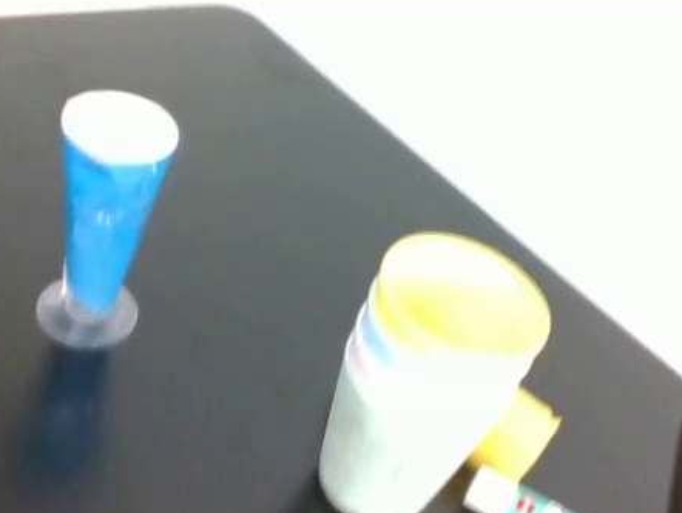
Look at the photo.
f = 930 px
Query: What's the camera's distance to the surface at (479, 184)? (Unit: cm)
Result: 71.2 cm.
Query: What distance is the surface at (346, 255) from the camera at? (Unit: cm)
Result: It's 58.0 cm away.
Query: Depth of the surface at (676, 221) from the viewer? (Unit: cm)
Result: 61.3 cm.
Query: How far off is the surface at (332, 133) from whoever took this picture? (Unit: cm)
Result: The surface at (332, 133) sits about 69.5 cm away.
Query: Depth estimate for the surface at (256, 509), please. (Unit: cm)
Result: About 42.9 cm from the camera.
Query: Less than 90 cm between the lens and the surface at (358, 175)? (yes/no)
Result: yes
Query: What's the depth of the surface at (185, 475) in this frame? (Unit: cm)
Result: Looks like 43.0 cm.
